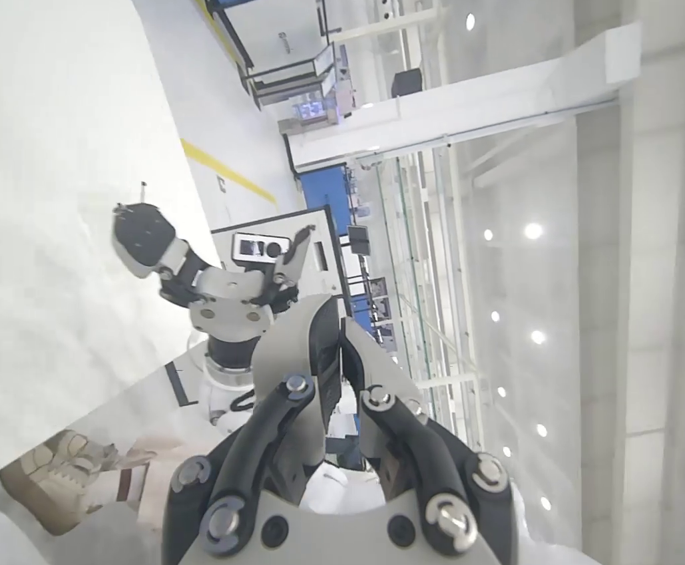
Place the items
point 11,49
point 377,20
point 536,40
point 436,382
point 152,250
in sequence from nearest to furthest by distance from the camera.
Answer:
point 152,250, point 11,49, point 536,40, point 377,20, point 436,382

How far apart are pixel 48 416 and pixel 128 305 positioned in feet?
0.496

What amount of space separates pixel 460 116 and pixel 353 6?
83.40 inches

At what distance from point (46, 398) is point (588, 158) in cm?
384.6

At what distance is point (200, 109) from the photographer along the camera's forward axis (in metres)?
2.057

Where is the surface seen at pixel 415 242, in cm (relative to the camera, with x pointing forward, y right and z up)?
(526.3, 124.3, 65.7)

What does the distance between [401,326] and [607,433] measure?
3.091 m

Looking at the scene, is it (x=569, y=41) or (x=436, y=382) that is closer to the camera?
(x=569, y=41)

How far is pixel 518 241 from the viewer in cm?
381.2

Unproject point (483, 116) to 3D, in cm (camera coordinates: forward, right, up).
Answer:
(333.3, 145.1, 168.7)

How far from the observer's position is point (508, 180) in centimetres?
387.1

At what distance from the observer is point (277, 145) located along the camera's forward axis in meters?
4.066

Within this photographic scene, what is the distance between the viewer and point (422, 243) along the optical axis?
208.01 inches

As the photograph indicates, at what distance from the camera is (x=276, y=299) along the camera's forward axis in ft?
0.867

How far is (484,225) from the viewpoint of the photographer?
4.406m

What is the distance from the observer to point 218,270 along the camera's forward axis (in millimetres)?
270

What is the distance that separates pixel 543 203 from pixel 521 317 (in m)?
1.389

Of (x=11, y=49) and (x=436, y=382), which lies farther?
(x=436, y=382)

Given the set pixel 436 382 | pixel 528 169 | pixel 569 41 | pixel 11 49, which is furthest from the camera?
pixel 436 382

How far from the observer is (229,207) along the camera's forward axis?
7.168 feet

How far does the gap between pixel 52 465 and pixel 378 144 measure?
4075 mm

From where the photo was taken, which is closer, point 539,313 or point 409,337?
point 539,313

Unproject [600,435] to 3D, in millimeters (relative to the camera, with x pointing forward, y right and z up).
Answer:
(2949, 2681, -1582)
